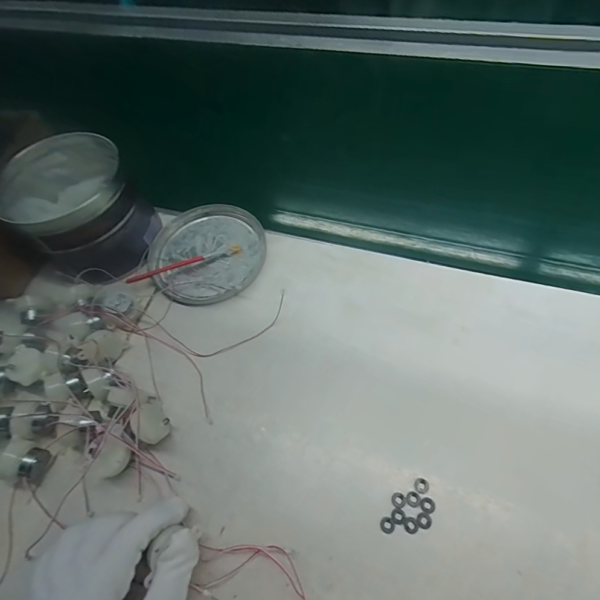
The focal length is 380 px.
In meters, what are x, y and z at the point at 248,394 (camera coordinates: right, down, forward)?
(-0.045, 0.084, 0.333)

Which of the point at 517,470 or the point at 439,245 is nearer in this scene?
the point at 517,470

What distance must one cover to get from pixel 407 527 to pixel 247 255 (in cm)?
29.8

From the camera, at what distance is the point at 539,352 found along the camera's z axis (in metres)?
0.338

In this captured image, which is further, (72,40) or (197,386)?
(72,40)

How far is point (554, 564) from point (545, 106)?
2.706 feet

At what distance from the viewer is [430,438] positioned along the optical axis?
30.4 cm

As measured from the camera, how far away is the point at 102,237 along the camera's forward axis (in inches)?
14.54

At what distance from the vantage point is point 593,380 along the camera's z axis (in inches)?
12.61

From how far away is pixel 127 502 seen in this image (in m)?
0.296

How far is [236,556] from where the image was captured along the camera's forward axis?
27.4 centimetres

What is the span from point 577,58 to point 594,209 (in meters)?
0.356

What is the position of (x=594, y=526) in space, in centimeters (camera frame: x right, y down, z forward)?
(20.8, 16.0, 26.6)

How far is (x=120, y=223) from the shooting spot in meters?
0.377

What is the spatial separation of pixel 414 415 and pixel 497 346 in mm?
105

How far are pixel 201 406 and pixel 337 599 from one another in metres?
0.174

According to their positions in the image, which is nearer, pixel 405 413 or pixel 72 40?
pixel 405 413

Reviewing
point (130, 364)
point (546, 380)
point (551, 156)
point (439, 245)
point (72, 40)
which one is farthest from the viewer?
point (551, 156)

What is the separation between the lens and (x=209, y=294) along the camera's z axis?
1.315 feet

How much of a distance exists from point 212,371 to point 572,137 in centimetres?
86.1

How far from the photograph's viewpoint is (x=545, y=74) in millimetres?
734

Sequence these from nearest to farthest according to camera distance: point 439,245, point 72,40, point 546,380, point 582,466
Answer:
point 582,466, point 546,380, point 439,245, point 72,40

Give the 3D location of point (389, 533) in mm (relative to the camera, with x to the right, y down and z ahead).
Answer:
(65, 170, 273)
